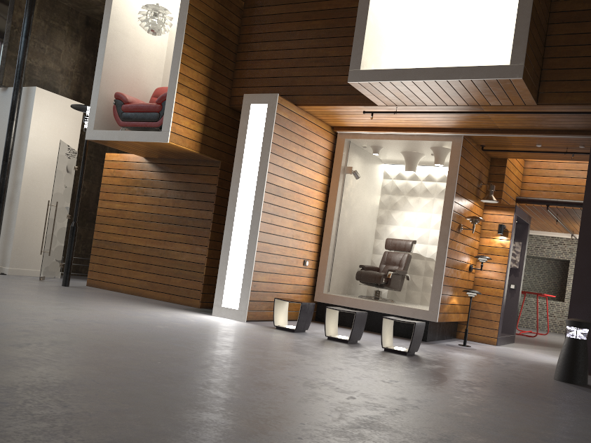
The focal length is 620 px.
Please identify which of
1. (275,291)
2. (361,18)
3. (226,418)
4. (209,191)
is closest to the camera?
(226,418)

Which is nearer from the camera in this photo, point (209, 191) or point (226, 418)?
point (226, 418)

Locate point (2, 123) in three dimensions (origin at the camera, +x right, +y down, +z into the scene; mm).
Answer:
(-5102, -1694, 11103)

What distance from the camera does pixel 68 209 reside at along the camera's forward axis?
37.1 feet

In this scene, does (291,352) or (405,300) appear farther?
(405,300)

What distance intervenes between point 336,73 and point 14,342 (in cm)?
561

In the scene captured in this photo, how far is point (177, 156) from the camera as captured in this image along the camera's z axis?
9.58 m

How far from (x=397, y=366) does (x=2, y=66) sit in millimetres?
8926

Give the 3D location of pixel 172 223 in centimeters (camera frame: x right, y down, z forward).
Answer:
(-190, 4, 972)

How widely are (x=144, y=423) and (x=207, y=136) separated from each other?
655 centimetres

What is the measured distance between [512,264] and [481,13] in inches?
184

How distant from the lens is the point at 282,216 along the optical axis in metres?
8.82

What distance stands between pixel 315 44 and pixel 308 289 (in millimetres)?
3613

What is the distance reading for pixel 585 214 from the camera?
316 inches

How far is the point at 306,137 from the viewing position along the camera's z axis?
9.17m

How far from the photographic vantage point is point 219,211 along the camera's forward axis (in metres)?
9.47

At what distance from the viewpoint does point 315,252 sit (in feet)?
31.8

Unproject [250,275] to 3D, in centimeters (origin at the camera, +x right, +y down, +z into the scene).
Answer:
(-60, 73, 827)

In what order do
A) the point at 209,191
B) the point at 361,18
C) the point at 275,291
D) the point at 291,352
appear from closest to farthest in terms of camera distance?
the point at 291,352, the point at 361,18, the point at 275,291, the point at 209,191

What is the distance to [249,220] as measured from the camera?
27.6 ft

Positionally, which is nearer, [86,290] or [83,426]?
[83,426]

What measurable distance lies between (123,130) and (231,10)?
2363 millimetres

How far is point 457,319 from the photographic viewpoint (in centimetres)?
957
